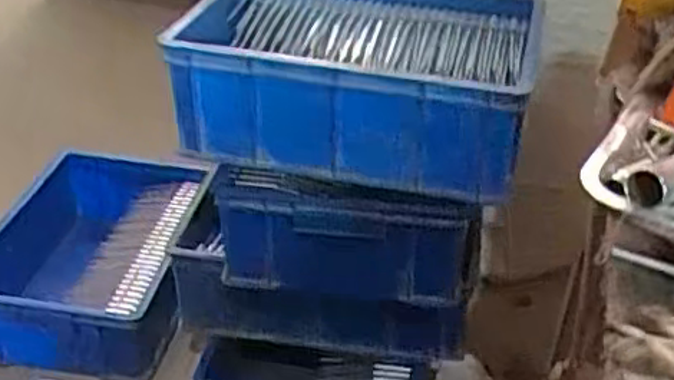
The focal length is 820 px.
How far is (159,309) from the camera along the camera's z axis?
1.138 meters

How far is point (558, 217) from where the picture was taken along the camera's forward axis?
4.400 ft

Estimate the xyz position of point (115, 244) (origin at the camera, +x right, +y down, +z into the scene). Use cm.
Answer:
(-37.9, 9.3, 142.3)

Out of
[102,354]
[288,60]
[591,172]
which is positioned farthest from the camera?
[102,354]

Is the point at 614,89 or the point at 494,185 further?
the point at 494,185

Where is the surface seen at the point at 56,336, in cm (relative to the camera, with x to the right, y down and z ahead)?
(-39.9, 20.9, 118.8)

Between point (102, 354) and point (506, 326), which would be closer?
point (102, 354)

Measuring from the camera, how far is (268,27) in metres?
1.116

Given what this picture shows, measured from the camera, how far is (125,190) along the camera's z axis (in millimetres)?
1487

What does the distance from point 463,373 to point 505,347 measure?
0.458 metres

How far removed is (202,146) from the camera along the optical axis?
36.81 inches

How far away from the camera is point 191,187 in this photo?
4.807 feet

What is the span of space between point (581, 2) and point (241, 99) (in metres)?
0.583

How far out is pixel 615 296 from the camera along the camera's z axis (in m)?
0.582

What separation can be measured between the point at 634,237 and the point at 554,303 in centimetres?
91.8

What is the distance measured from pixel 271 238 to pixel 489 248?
0.587m

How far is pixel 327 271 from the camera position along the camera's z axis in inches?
37.63

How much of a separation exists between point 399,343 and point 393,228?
221 mm

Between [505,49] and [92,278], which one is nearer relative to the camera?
[505,49]

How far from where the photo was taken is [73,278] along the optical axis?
143.2cm

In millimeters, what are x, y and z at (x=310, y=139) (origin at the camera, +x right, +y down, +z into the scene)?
(-29, -55, 892)

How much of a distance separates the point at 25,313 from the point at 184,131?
417 millimetres

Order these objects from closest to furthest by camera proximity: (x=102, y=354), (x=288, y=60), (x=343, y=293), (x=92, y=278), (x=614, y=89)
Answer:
(x=614, y=89)
(x=288, y=60)
(x=343, y=293)
(x=102, y=354)
(x=92, y=278)
